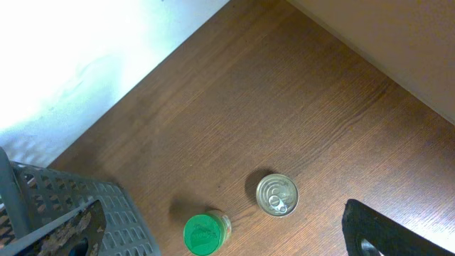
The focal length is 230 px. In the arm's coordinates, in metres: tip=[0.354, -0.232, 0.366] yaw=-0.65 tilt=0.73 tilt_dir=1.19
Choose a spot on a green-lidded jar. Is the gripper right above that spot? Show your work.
Green-lidded jar: at (205, 233)
Going straight down, the gripper lands at: (269, 195)
Offset right in the image ~ -0.105 m
Offset up in the image ~ -0.061 m
Image right, in the arm's axes = (cos(yaw), sin(yaw)) = (cos(-0.65), sin(-0.65)) = (0.796, -0.605)
Image up, in the arm's axes = (-sin(yaw), cos(yaw)) = (0.605, 0.796)
Move = offset right * image right + offset up * image up = -0.105 * (0.796, -0.605) + (-0.061) * (0.605, 0.796) = (-0.120, 0.015) m
Goal = tip + move = (0.354, -0.232) + (-0.120, 0.015) = (0.234, -0.217) m
Length of the move = sqrt((-0.120)**2 + 0.015**2) = 0.121 m
Lined up (within 0.02 m)? 0.121 >= 0.02, so no
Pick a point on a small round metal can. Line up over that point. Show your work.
Small round metal can: at (276, 195)
Going straight down, the gripper lands at: (269, 195)
Offset right in the image ~ 0.012 m
Offset up in the image ~ 0.000 m
Image right, in the arm's axes = (cos(yaw), sin(yaw)) = (cos(-0.65), sin(-0.65)) = (0.796, -0.605)
Image up, in the arm's axes = (-sin(yaw), cos(yaw)) = (0.605, 0.796)
Move = offset right * image right + offset up * image up = 0.012 * (0.796, -0.605) + 0.000 * (0.605, 0.796) = (0.010, -0.007) m
Goal = tip + move = (0.354, -0.232) + (0.010, -0.007) = (0.364, -0.239) m
Length of the move = sqrt(0.010**2 + (-0.007)**2) = 0.012 m
Lined up already (within 0.02 m)? 0.012 < 0.02, so yes
